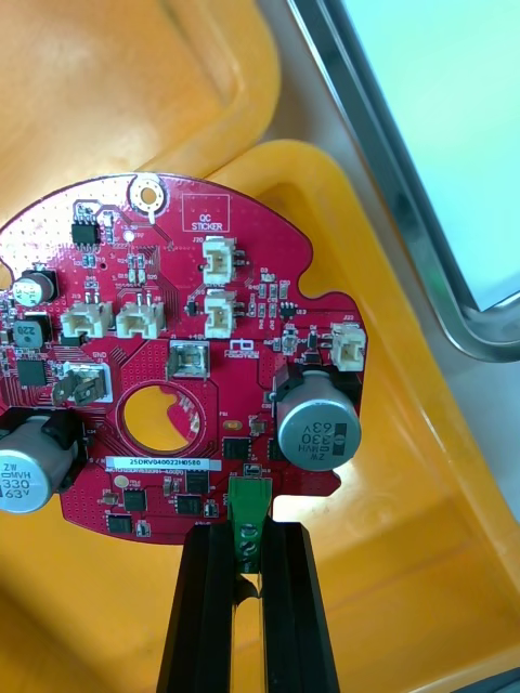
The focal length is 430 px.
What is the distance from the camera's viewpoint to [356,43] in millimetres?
195

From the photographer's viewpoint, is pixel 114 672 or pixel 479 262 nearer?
pixel 479 262

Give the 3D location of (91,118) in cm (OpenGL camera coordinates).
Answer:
(-7.7, 10.5, -20.5)

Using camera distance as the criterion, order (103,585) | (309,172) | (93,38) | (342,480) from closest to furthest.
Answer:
(309,172)
(93,38)
(342,480)
(103,585)

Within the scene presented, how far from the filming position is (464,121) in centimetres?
20.6

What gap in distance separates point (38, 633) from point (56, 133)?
1.109 feet

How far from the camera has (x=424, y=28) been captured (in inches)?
7.63

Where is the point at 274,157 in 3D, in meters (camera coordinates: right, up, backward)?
(0.009, 0.064, -0.152)

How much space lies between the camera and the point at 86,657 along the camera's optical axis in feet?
1.054

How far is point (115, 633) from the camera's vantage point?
0.314 m

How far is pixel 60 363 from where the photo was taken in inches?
4.01

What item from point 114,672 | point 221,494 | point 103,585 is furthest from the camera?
point 114,672

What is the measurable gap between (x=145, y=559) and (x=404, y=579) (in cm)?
18.0

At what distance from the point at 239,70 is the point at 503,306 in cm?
18.5

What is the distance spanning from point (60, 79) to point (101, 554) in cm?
28.7

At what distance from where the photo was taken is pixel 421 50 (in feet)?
0.644

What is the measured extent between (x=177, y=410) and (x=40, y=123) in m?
0.162

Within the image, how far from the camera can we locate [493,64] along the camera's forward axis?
199 mm

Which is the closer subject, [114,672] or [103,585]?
[103,585]

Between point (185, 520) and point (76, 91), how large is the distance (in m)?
0.198

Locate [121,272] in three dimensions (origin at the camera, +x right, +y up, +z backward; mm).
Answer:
(-29, 14, -95)

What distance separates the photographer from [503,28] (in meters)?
0.194

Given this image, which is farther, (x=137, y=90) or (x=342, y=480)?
(x=342, y=480)
